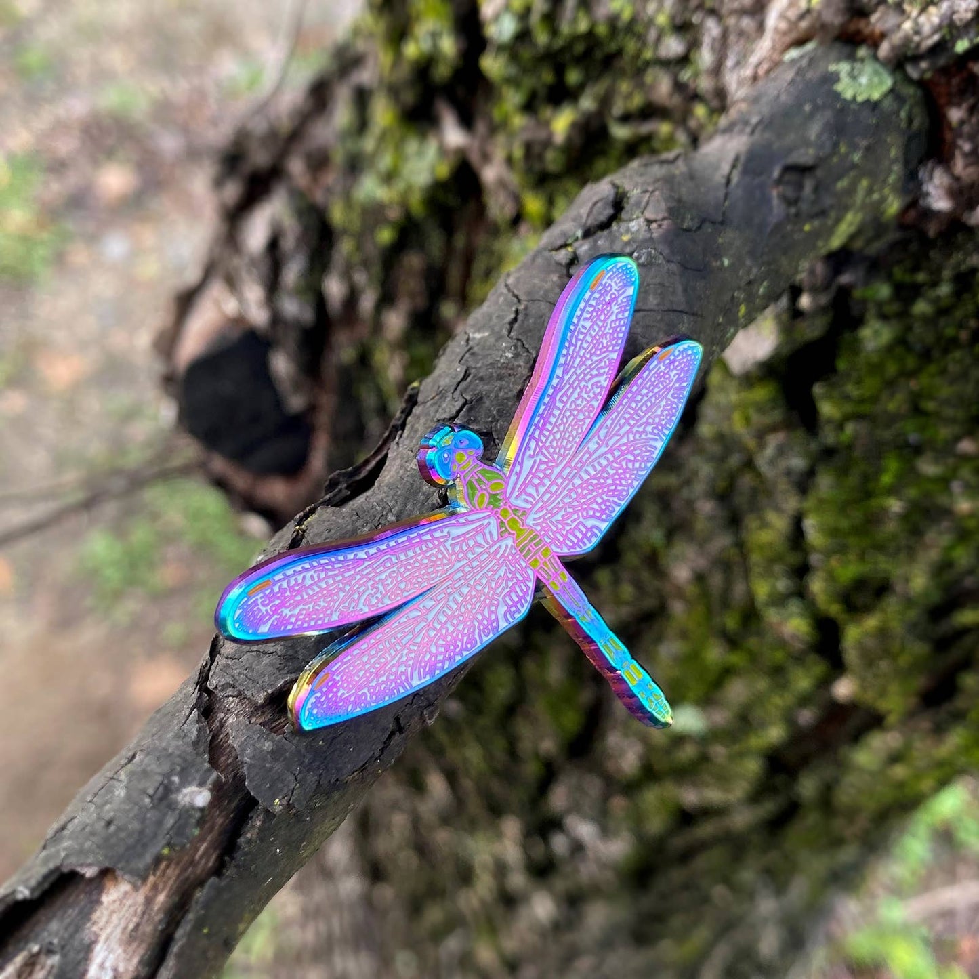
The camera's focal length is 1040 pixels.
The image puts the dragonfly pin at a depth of 9.3 centimeters.
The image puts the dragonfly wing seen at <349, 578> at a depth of 8.3 centimeters.
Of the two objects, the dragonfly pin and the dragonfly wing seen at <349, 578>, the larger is the dragonfly pin.
